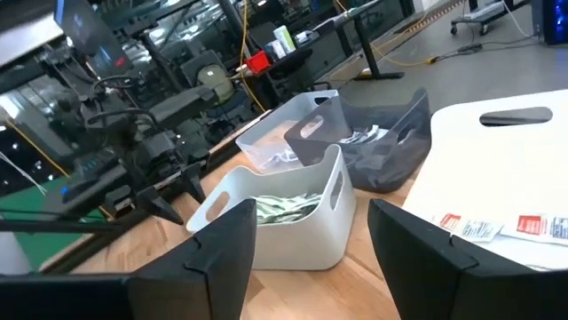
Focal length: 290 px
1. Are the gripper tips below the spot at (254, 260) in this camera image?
No.
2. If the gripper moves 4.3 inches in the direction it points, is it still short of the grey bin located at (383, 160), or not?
Yes.
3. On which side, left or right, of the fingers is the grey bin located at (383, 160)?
Right.
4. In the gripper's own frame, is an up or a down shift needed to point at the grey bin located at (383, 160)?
Down.
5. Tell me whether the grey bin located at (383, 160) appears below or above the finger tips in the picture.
Above.
